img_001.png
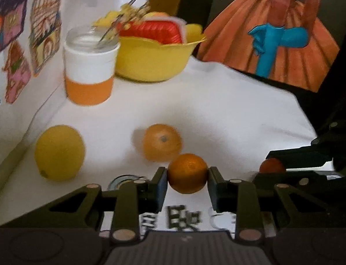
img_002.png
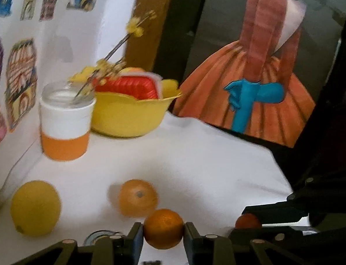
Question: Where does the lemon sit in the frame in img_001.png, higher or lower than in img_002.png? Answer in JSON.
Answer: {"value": "higher"}

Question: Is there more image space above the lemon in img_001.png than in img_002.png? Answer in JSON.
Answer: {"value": "no"}

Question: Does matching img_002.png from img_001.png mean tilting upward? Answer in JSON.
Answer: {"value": "yes"}

